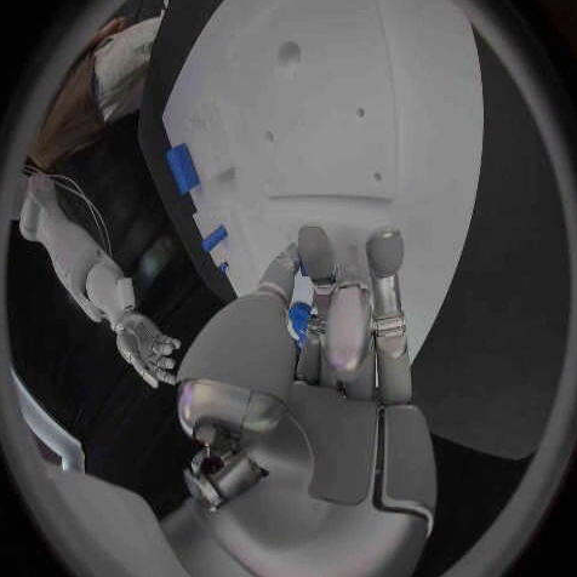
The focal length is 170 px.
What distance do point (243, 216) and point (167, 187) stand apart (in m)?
0.341

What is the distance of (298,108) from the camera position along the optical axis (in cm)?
8.1

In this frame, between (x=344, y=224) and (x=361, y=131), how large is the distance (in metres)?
0.052

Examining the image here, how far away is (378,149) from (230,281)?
37.0 centimetres

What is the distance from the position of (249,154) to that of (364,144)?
0.348 ft

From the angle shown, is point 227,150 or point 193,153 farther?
point 193,153

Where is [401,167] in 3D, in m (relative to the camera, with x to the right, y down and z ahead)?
(0.065, -0.056, 0.073)

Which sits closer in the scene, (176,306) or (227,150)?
(227,150)

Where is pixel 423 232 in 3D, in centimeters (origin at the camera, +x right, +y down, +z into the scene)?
(8.7, -2.9, 8.3)

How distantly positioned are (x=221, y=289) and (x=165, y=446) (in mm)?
805

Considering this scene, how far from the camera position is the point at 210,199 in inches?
8.92

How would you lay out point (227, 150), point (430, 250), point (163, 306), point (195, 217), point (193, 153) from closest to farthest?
point (430, 250)
point (227, 150)
point (193, 153)
point (195, 217)
point (163, 306)

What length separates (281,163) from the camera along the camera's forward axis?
11.2 centimetres

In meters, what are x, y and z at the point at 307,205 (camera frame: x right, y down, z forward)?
(0.015, -0.055, 0.131)

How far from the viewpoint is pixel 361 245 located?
11.0 cm

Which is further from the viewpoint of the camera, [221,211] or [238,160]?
[221,211]

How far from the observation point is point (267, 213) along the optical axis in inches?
6.27

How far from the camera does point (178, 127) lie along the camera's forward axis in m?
0.169

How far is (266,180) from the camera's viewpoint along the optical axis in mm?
132

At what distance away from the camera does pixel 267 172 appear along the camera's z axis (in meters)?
0.126

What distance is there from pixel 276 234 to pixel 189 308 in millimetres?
1427

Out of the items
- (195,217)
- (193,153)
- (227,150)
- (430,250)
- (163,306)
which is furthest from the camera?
(163,306)

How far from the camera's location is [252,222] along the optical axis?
0.192 metres
